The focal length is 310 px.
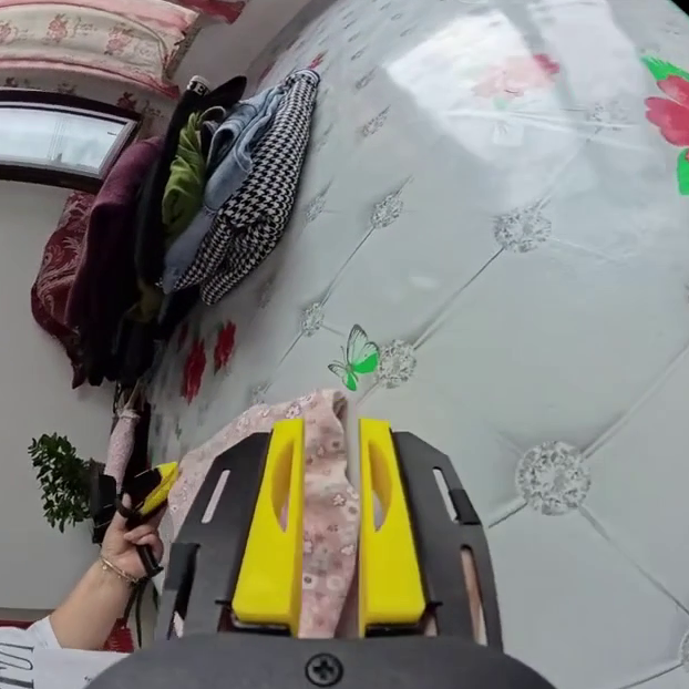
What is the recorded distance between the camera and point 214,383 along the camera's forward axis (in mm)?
402

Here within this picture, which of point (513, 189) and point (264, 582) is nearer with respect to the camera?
point (264, 582)

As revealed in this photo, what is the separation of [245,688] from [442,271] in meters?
0.188

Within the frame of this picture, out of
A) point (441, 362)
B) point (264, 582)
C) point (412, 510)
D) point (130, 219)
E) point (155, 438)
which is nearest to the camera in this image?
point (264, 582)

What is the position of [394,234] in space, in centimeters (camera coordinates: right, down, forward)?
(3.4, -7.6, 21.0)

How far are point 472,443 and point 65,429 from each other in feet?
4.982

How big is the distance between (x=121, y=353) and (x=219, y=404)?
581mm

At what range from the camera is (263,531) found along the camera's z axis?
64 millimetres

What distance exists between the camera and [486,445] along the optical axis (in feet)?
0.412

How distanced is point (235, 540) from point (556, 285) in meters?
0.157

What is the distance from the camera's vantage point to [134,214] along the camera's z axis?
350 mm

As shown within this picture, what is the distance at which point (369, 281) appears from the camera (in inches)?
8.51

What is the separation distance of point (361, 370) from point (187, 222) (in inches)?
9.33

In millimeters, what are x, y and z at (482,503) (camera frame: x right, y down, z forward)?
(63, 66, 117)

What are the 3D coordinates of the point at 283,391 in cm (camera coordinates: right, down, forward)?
(-5.3, 3.9, 26.0)

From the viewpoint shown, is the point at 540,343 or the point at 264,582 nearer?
the point at 264,582

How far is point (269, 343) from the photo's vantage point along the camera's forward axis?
0.992 ft

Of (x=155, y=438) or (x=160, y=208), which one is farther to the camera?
(x=155, y=438)

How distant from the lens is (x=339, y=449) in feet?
0.593

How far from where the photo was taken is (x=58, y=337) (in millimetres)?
986

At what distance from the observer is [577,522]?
3.41 inches

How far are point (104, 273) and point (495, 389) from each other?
1.769ft

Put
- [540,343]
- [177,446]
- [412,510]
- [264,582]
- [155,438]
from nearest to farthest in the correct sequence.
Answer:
[264,582] < [412,510] < [540,343] < [177,446] < [155,438]
